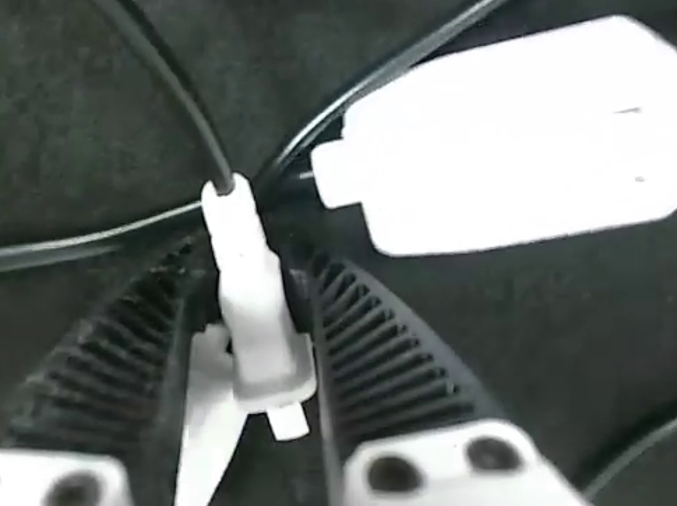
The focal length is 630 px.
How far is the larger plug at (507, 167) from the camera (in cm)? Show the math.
True span ~ 3.5 cm
Opposite edges: (485, 46), (521, 243)
Span in the image = sqrt((521 - 485)**2 + (243 - 46)**2) = 200 px
Distance from the camera = focal length * true span / span in the image = 630 * 3.5 / 200 = 11.0 cm
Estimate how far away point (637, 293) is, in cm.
13.6
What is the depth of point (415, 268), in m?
0.132
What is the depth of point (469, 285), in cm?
13.4
